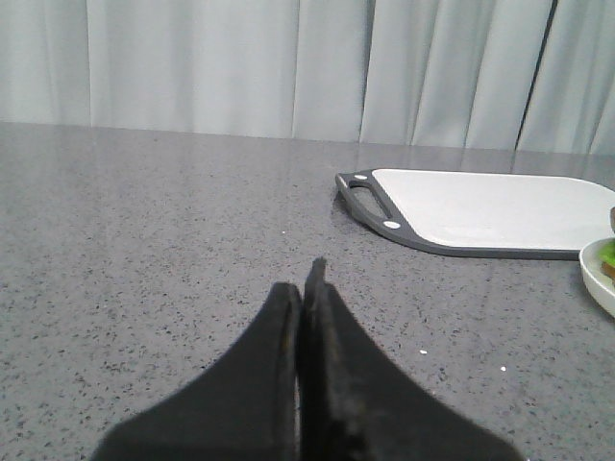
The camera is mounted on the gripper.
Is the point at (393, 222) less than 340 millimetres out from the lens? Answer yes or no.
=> no
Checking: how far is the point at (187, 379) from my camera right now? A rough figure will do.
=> 237 millimetres
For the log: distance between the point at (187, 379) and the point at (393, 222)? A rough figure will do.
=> 256 millimetres
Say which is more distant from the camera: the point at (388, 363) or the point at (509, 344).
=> the point at (509, 344)
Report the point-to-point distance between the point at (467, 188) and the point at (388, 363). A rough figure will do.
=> 514 millimetres
